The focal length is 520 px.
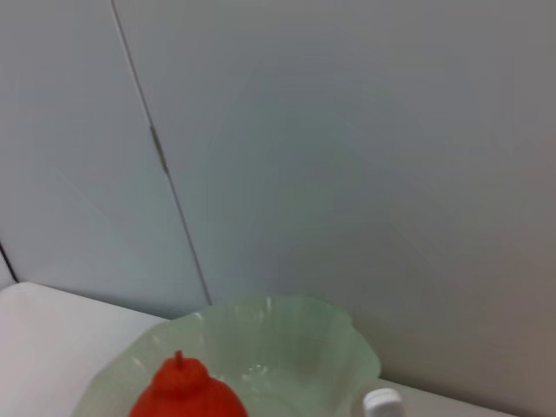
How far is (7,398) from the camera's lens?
0.501 m

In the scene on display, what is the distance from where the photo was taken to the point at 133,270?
57.7 centimetres

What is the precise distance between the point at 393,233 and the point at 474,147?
0.085m

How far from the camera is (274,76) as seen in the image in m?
0.356

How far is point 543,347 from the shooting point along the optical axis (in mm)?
336

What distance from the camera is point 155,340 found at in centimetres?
41.6

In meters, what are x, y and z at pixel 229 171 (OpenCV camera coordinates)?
(-0.044, -0.031, 0.423)

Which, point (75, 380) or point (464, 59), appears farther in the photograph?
point (75, 380)

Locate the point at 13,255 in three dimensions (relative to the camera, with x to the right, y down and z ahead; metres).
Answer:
(-0.377, 0.064, 0.740)

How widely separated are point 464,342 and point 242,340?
0.175 m

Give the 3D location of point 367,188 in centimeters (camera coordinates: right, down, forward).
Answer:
(5.7, -1.4, 35.5)

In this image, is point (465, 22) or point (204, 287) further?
point (204, 287)

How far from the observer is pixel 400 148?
327 millimetres

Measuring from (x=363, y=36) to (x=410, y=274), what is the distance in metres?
0.163

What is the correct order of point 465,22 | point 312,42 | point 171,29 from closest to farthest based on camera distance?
1. point 465,22
2. point 312,42
3. point 171,29

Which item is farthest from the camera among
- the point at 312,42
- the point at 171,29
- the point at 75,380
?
the point at 75,380

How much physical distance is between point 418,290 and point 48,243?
1.600 ft

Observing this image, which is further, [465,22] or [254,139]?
[254,139]

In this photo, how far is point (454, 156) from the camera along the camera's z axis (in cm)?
31.0

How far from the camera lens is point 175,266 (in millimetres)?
528

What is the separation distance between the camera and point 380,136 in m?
0.332

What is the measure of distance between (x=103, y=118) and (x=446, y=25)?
1.061 ft

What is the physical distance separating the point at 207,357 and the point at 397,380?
15.3cm
